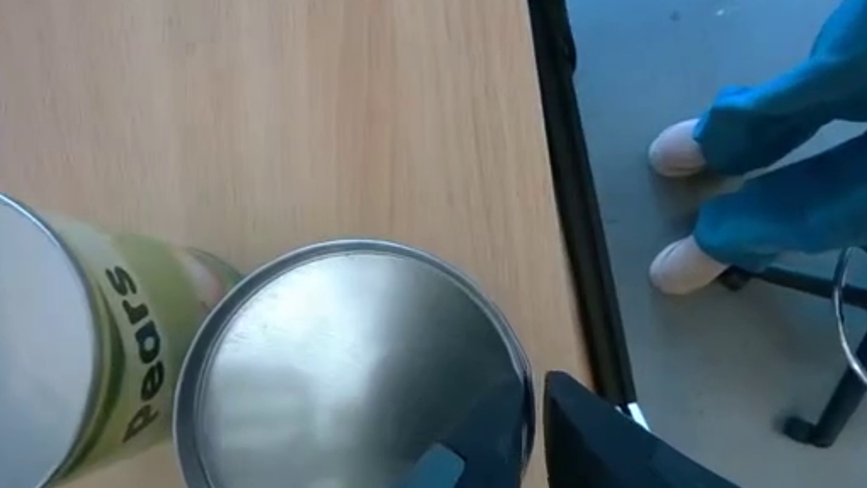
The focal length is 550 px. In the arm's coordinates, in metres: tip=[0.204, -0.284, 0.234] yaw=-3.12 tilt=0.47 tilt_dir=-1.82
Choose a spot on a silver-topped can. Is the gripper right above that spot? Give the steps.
Silver-topped can: pixel (351, 388)
Where the gripper would land: (468, 378)
Error right in the image ≈ -0.034 m
Error up in the image ≈ 0.002 m
Image right, in the arm's axes = (cos(yaw), sin(yaw)) = (cos(-3.12), sin(-3.12)) = (-1.000, -0.022)
Image up, in the arm's axes = (-sin(yaw), cos(yaw)) = (0.022, -1.000)
Move = error right × image right + error up × image up = -0.034 × (-1.000, -0.022) + 0.002 × (0.022, -1.000) = (0.034, -0.001) m
New position = tip + move = (0.204, -0.284) + (0.034, -0.001) = (0.238, -0.285) m
Length of the move = √(0.034² + (-0.001)²) = 0.034 m
Lined up (within 0.02 m)? 0.034 ≥ 0.02, so no
